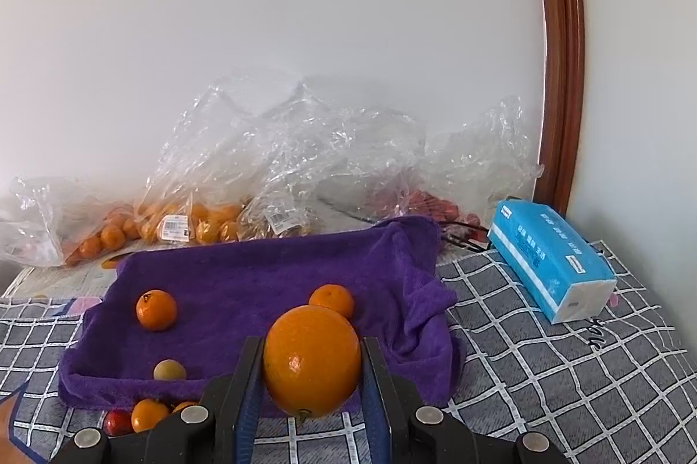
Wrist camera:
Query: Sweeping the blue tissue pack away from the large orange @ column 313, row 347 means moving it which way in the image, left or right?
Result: right
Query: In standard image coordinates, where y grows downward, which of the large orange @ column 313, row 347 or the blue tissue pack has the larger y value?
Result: the large orange
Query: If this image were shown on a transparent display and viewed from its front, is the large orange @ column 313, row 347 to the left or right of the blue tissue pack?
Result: left
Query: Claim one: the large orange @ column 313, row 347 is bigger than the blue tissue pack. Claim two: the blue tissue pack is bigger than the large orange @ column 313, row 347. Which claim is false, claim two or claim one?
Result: claim one
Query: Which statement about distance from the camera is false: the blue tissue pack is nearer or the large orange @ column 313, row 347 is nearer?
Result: the blue tissue pack is nearer
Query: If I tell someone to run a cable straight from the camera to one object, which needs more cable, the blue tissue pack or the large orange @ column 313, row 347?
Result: the blue tissue pack
